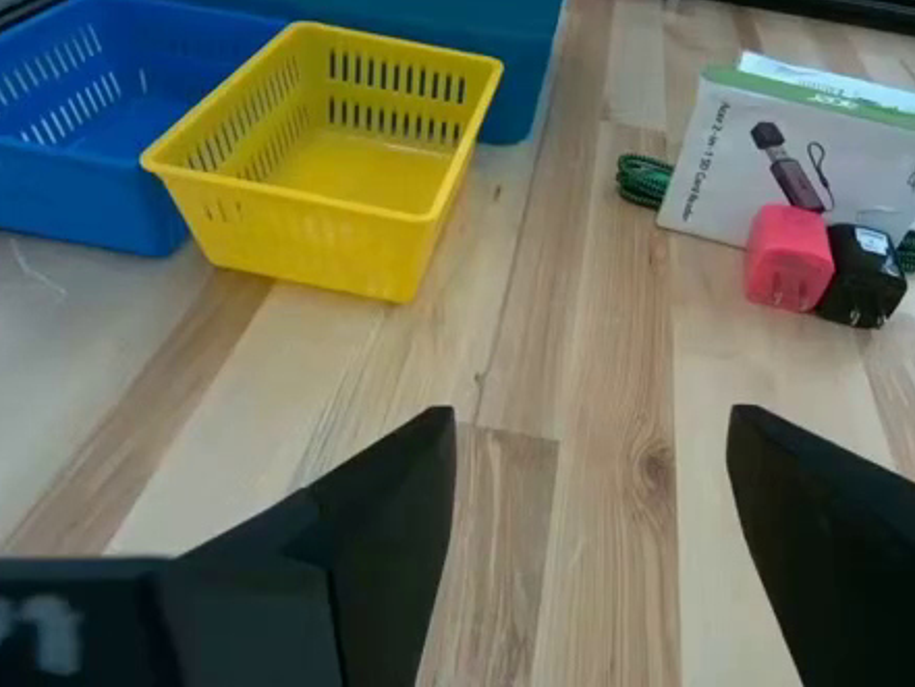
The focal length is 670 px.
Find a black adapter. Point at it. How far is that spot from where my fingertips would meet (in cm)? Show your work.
Where the fingertips would meet: pixel (600, 437), depth: about 11.0 cm
Black adapter: pixel (868, 289), depth: about 29.7 cm
Ahead = object depth - fingertip depth = 29.7 - 11.0 = 18.7 cm
Right of the fingertips: about 13.7 cm
Down from the fingertips: about -3.3 cm
Total distance = sqrt(ahead^2 + right^2 + down^2) = sqrt(18.7^2 + 13.7^2 + (-3.3)^2) = 23.4 cm
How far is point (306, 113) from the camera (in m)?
0.361
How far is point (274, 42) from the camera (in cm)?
32.1
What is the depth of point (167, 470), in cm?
22.0
